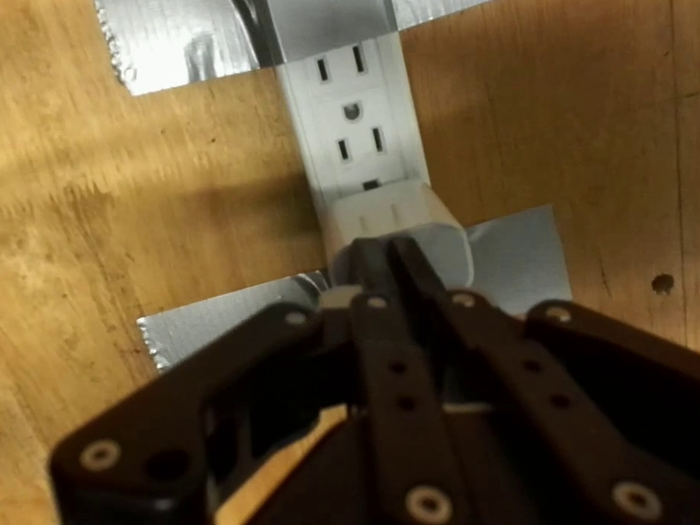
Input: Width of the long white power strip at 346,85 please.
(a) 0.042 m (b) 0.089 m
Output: (a)
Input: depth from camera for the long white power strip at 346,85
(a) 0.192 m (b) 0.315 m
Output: (a)
